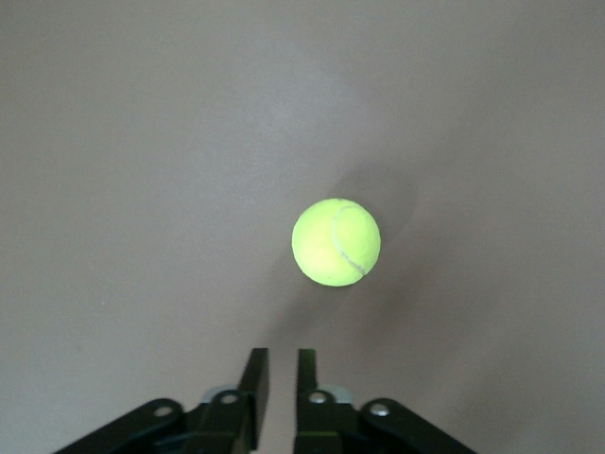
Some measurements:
Please compute the straight-line distance between the spot at (508, 252) and the ball located at (336, 243). Answer in cm. Leave out the unit.
16

Camera distance of the spot at (341, 381) (cm)? Leave out the unit.
32

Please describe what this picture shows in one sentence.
A bright yellow-green tennis ball rests on a plain grey surface in front of the two black jaws of a gripper.

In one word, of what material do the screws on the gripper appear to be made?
Metal

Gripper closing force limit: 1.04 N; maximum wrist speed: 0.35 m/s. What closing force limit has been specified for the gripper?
1.04 N

